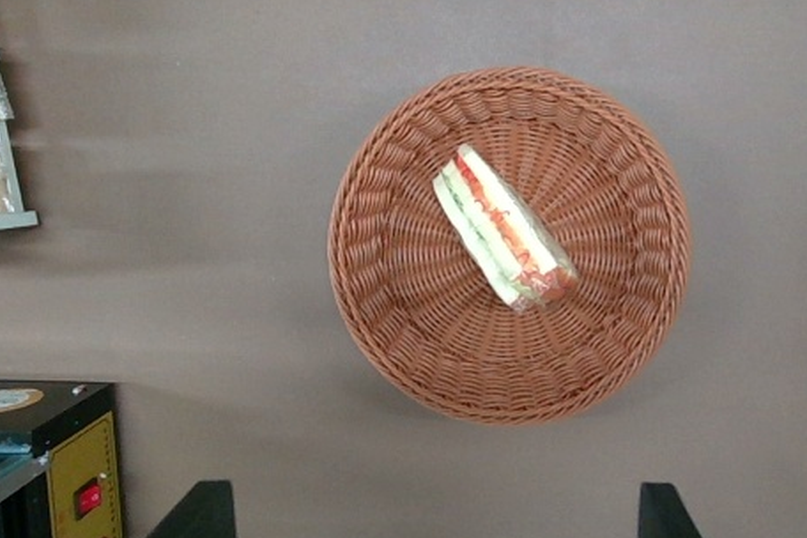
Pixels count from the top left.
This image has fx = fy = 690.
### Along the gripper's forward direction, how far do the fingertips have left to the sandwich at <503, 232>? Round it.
about 35 centimetres

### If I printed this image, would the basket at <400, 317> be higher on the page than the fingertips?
yes

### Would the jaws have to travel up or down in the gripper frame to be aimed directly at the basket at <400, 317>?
down

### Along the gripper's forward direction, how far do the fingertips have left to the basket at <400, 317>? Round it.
about 44 centimetres

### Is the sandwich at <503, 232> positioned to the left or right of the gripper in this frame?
right

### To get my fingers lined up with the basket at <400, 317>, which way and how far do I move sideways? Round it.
left: 7 centimetres

